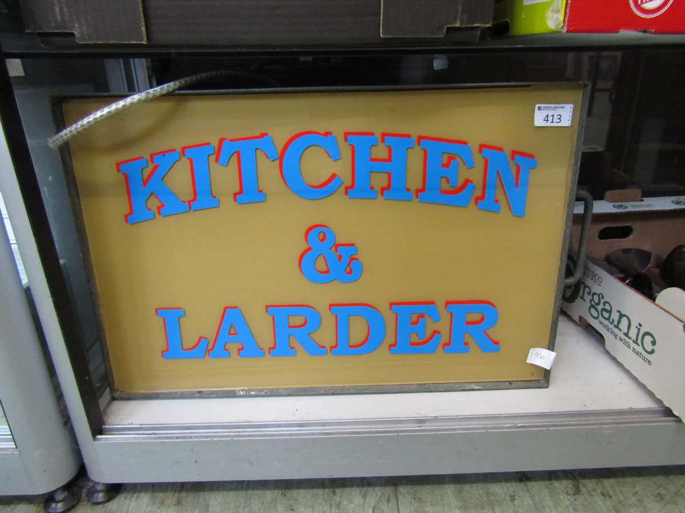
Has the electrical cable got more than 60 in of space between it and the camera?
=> No.
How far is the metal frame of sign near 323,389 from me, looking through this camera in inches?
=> 35.4
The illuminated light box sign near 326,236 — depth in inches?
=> 32.2
